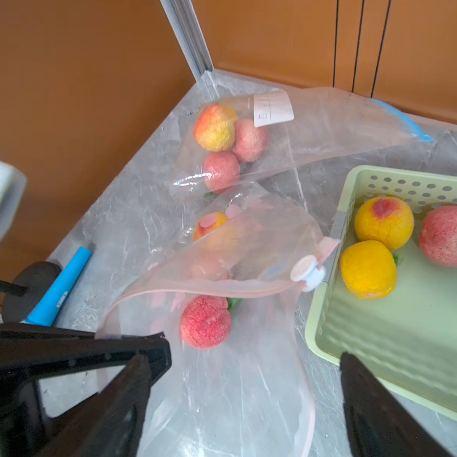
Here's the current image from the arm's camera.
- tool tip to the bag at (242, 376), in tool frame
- left: 0.00 m, down: 0.22 m, forward: 0.15 m
